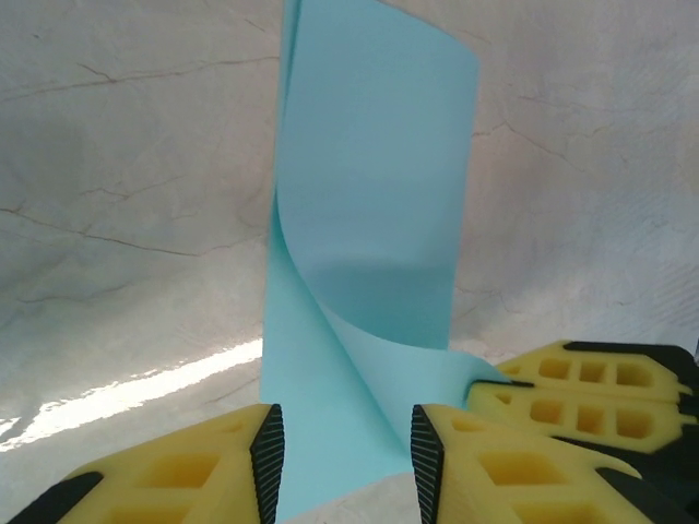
The distance from the camera to point <516, 316> exceeds that to point <122, 355> by 12.2 cm.
Between point <451, 317> and point <143, 54>, the greater distance from the camera belongs to point <451, 317>.
Point <619, 141> has a depth from the camera of 28.0 cm.
Checking point <69, 74> against point <240, 23>, the farther from the camera turns out to be point <240, 23>.
